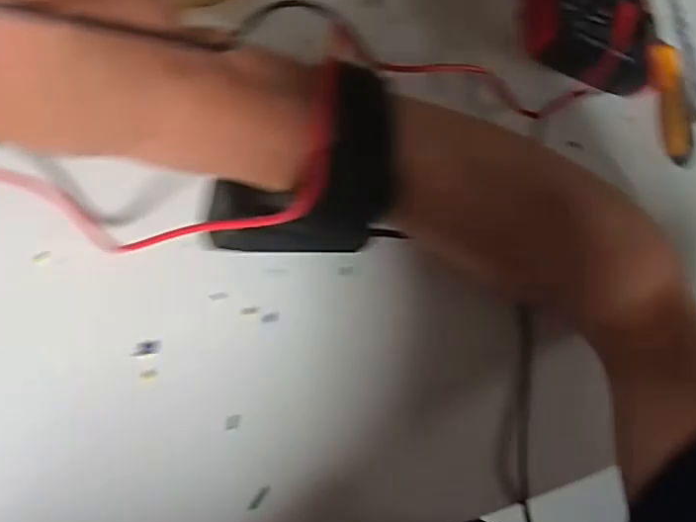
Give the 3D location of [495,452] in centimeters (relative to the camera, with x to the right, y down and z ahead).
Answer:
(8.3, 9.7, 30.5)

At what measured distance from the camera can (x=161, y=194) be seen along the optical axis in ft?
0.88

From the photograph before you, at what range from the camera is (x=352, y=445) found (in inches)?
11.15

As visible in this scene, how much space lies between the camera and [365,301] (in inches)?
11.55

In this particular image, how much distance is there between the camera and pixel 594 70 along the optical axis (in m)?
0.32

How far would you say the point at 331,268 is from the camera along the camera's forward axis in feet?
0.94

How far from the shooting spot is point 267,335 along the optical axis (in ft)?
0.91

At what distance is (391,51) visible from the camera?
12.28 inches

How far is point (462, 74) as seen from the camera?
0.31 meters

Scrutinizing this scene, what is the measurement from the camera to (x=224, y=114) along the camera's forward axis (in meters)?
0.18
